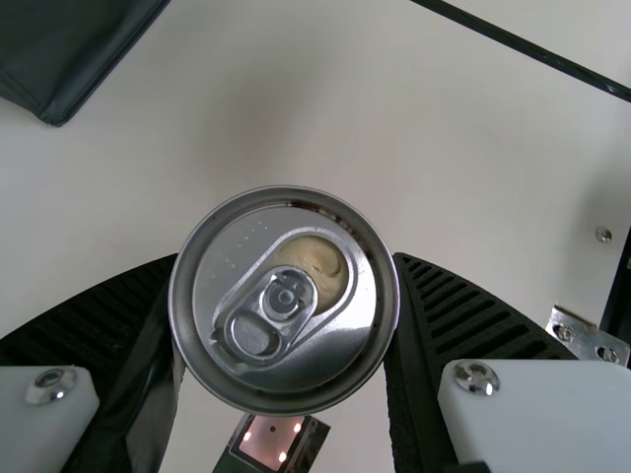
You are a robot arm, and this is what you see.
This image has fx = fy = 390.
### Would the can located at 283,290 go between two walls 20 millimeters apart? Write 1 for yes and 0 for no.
0

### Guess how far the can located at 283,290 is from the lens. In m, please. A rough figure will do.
0.10 meters

